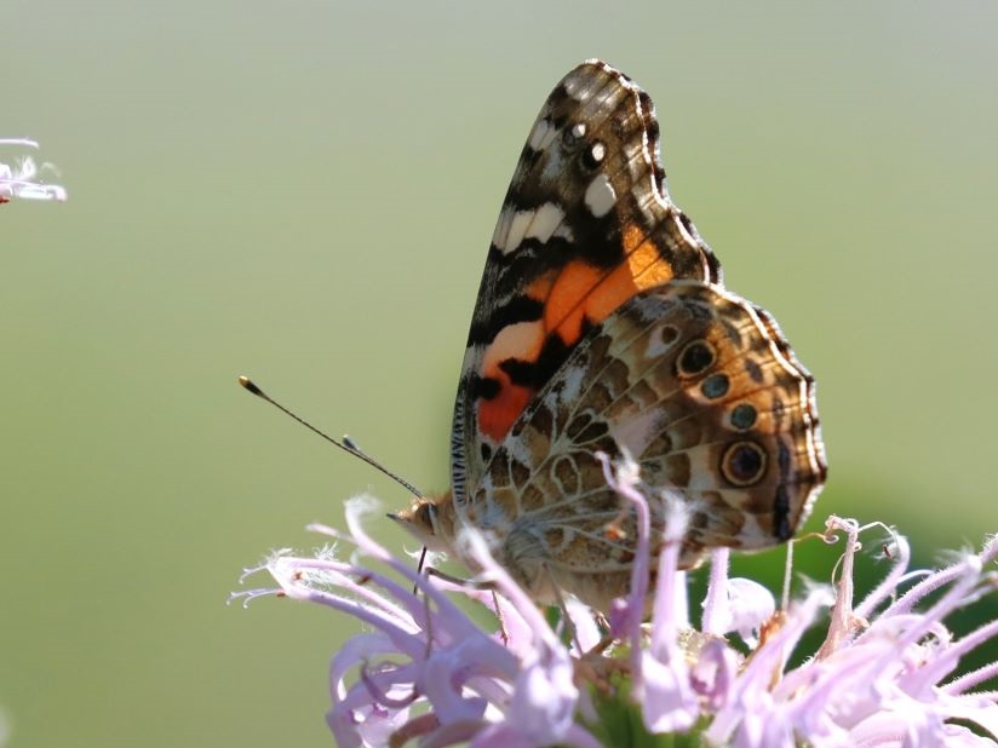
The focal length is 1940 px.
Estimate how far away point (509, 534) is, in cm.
12.9
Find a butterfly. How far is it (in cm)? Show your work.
Pixel: (617, 366)
Edges: (588, 65), (626, 588)
Size in pixels = √((626 − 588)² + (588 − 65)²) = 524 px
True size ≈ 3.5 cm
Distance = focal length × true size / size in pixels = 1940 × 3.5 / 524 = 13.0 cm
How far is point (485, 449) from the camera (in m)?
0.133
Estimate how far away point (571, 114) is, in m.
0.134
